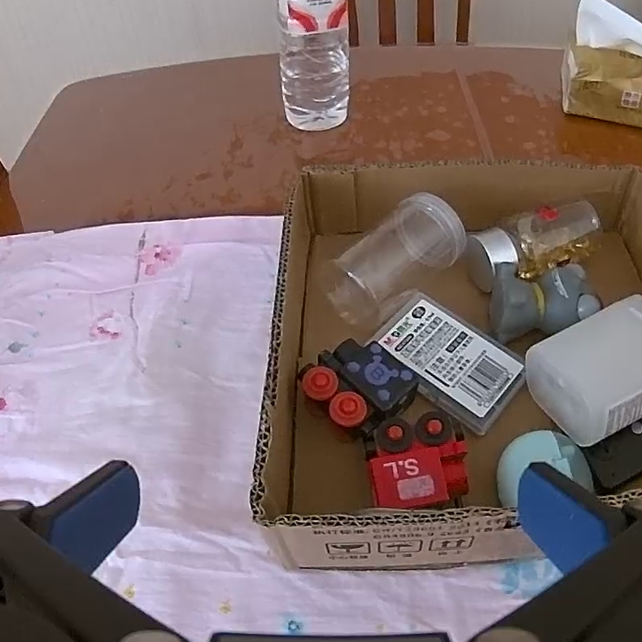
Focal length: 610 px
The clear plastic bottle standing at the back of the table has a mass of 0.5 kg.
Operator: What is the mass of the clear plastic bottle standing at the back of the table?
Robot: 0.5 kg
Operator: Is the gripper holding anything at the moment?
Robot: No, there is nothing between the gripper's fingers.
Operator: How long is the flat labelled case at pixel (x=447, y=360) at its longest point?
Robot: Based on the photo, the length of the flat labelled case at pixel (x=447, y=360) is estimated at 9 centimeters.
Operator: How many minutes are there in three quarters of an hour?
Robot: 45 minutes
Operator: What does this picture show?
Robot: It shows a robot gripper's view of a table with an open cardboard box of toys and containers on it.
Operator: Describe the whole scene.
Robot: An open cardboard box full of small items, including toy vehicles, clear containers and a white bottle, sits on a table. A pale pink floral cloth covers the near part of the brown tabletop, with a clear plastic bottle and a tissue pack farther back. Two blue-padded gripper fingers reach in from the bottom of the view.
